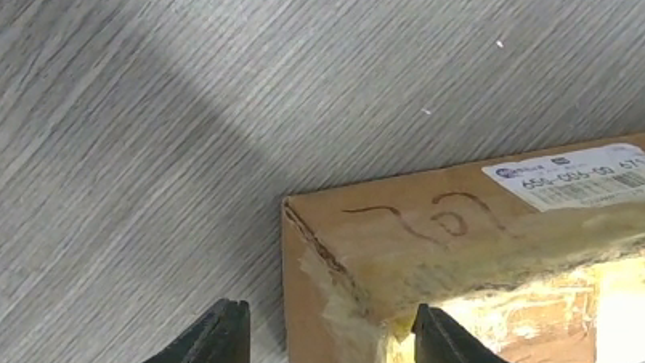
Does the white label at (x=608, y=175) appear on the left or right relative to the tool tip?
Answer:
right
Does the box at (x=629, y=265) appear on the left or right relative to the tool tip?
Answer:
right
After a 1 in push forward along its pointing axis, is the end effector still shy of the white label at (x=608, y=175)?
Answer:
yes
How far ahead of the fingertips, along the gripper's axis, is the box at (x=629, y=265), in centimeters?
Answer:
2.9
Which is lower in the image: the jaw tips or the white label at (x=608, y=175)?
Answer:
the jaw tips
